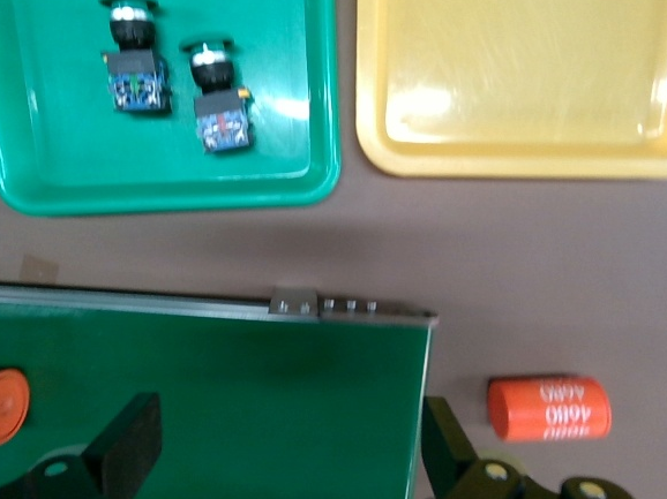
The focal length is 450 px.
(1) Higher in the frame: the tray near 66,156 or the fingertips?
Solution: the tray near 66,156
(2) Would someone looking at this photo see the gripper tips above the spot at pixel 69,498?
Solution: yes
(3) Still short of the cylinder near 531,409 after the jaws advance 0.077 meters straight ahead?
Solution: yes
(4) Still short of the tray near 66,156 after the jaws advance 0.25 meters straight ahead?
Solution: no
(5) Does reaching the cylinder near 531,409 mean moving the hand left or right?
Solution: right
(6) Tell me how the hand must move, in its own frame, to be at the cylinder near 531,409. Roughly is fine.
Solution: right: 17 centimeters, down: 9 centimeters, forward: 17 centimeters
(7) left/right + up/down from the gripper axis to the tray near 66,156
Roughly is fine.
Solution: left: 19 centimeters, up: 11 centimeters
